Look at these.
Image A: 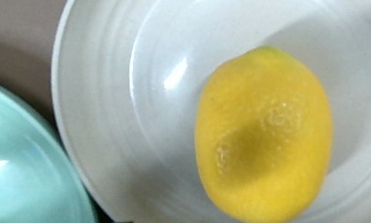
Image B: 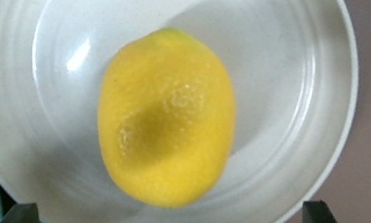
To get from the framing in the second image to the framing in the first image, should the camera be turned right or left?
left
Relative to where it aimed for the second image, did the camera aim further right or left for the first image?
left
